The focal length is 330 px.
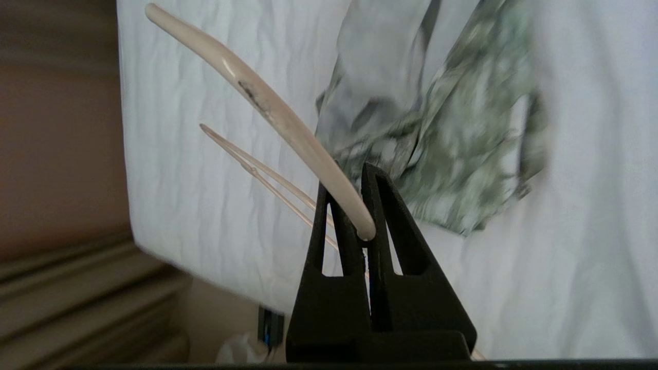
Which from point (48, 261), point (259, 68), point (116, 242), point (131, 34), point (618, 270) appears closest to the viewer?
point (618, 270)

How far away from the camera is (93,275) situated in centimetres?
136.3

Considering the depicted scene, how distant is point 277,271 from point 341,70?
385 millimetres

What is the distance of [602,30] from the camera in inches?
13.55

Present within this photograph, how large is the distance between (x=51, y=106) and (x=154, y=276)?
0.87 metres

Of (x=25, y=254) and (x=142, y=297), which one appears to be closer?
(x=25, y=254)

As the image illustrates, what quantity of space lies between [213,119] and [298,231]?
10.91 inches

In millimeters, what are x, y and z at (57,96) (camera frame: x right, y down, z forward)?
(-1128, -372, 1345)

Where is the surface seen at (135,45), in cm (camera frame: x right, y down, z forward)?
(-42.6, -30.9, 71.5)

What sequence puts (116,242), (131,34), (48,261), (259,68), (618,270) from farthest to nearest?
(116,242), (48,261), (131,34), (259,68), (618,270)

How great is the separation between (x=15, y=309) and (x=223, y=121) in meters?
1.15

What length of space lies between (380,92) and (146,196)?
649 millimetres

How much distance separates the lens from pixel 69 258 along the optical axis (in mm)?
1358

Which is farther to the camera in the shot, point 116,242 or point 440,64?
point 116,242

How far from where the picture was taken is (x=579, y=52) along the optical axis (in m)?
0.36

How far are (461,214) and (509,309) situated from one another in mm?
153

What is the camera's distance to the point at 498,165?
0.38 m

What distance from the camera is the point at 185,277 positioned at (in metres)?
1.72

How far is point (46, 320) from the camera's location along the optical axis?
48.15 inches

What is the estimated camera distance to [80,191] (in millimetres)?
1456

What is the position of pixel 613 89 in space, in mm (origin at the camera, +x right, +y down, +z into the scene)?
(304, -105, 349)

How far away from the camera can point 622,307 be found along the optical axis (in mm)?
381

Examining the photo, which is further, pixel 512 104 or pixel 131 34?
pixel 131 34
